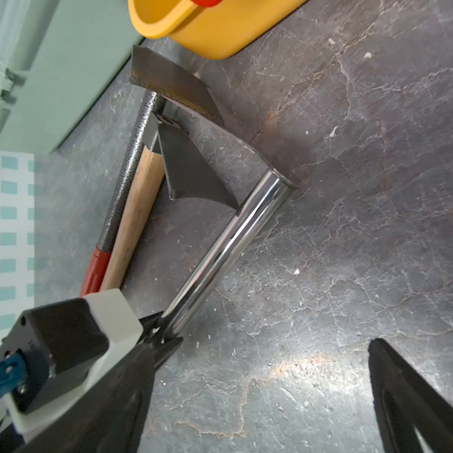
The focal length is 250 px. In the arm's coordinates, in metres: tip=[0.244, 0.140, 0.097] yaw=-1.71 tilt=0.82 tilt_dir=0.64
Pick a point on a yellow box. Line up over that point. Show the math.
Yellow box: at (213, 30)
Spot straight below the gripper: (342, 312)
Error right in the picture ≈ -0.071 m
Error up in the picture ≈ 0.185 m
Picture right, in the arm's axes = (cos(yaw), sin(yaw)) = (cos(-1.71), sin(-1.71)) = (-0.139, -0.990)
Picture up, in the arm's axes = (-sin(yaw), cos(yaw)) = (0.990, -0.139)
Move = error right · picture right + error up · picture up = -0.071 · (-0.139, -0.990) + 0.185 · (0.990, -0.139) = (0.193, 0.045) m
Target = tip + move = (0.244, 0.140) + (0.193, 0.045) = (0.437, 0.185) m
Length of the move = √(0.193² + 0.045²) = 0.198 m
Lined up already (within 0.02 m)? 0.198 ≥ 0.02, so no
